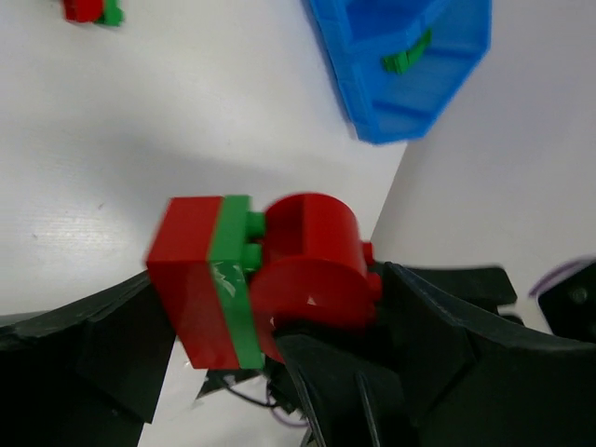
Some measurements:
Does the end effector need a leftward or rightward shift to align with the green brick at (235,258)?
The green brick at (235,258)? left.
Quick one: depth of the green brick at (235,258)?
About 0.10 m from the camera.
